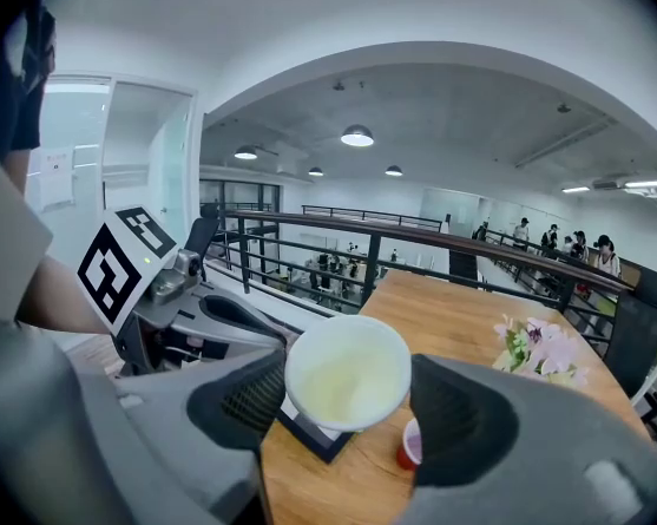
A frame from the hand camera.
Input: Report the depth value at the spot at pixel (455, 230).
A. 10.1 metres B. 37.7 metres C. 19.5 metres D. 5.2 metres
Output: D
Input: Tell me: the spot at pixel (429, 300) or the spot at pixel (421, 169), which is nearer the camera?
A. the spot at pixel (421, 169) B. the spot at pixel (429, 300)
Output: B
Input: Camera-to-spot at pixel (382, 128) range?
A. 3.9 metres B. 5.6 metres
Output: A
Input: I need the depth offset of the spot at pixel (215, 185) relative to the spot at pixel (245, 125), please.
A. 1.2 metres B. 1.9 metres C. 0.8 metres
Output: C
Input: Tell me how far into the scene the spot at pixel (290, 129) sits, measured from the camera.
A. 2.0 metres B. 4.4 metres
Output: B
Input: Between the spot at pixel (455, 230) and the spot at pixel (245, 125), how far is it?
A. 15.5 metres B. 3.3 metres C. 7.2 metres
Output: C
